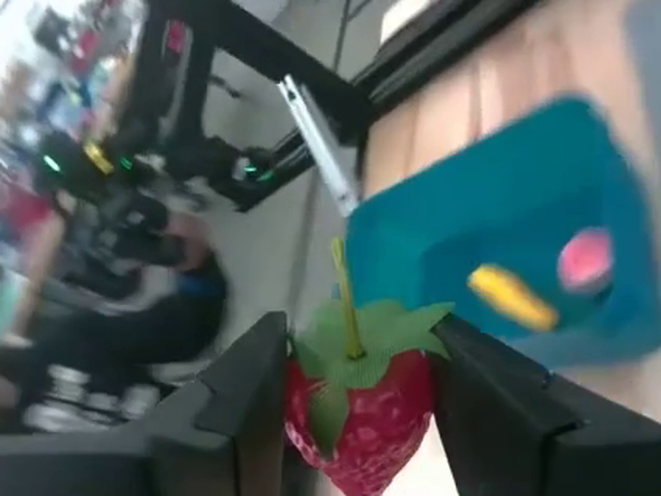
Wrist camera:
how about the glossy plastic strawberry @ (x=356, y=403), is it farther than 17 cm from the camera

No

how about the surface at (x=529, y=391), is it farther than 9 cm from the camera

No

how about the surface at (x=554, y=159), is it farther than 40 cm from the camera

No

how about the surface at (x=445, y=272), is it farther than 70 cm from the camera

No

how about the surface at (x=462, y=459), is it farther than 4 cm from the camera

Yes

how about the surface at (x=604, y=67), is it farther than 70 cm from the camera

No

